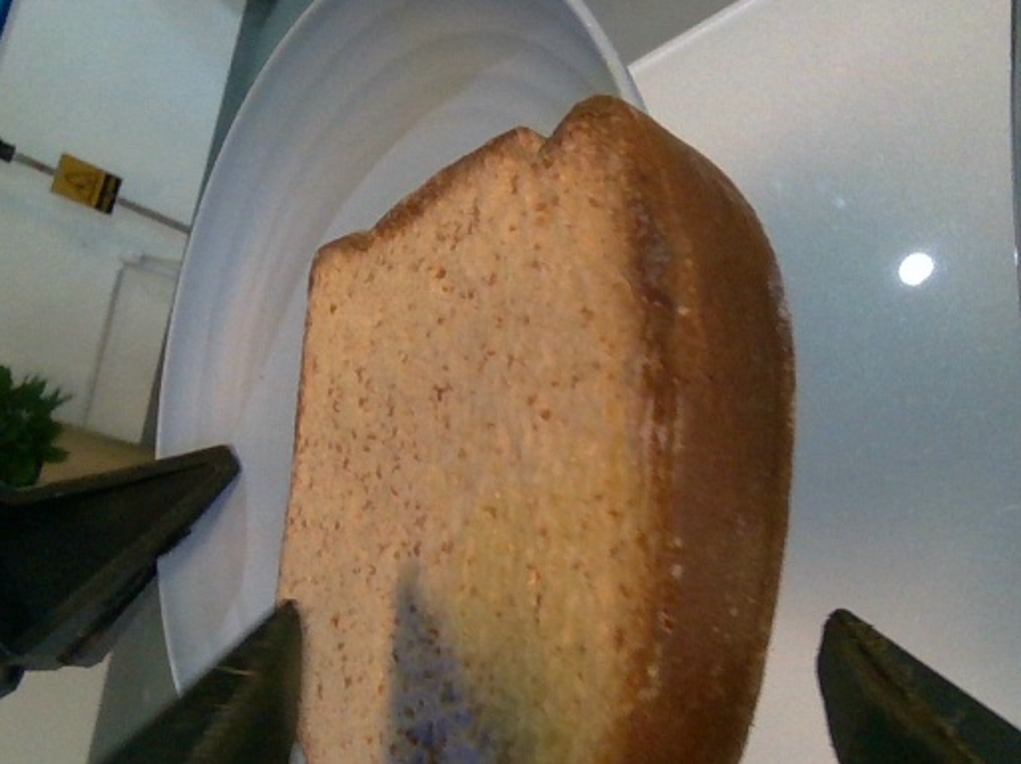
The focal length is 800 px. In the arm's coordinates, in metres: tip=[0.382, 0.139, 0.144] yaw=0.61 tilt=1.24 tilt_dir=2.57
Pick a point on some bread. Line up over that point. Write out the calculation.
Bread: pixel (534, 488)
Spot straight below the gripper: (556, 634)
Gap right in the image ≈ 0.010 m (as if seen from straight overhead; perspective puts the point's pixel left of the landing spot)
Gap up in the image ≈ 0.011 m
Image right, in the arm's axes = (cos(yaw), sin(yaw)) = (cos(0.61), sin(0.61)) = (0.820, 0.573)
Image up, in the arm's axes = (-sin(yaw), cos(yaw)) = (-0.573, 0.820)
Move = gap right * image right + gap up * image up = 0.010 * (0.820, 0.573) + 0.011 * (-0.573, 0.820) = (0.002, 0.015) m
Goal = tip + move = (0.382, 0.139) + (0.002, 0.015) = (0.384, 0.154) m
Length of the move = sqrt(0.002^2 + 0.015^2) = 0.015 m
Lined up to begin with (within 0.02 m)? 0.015 < 0.02, so yes
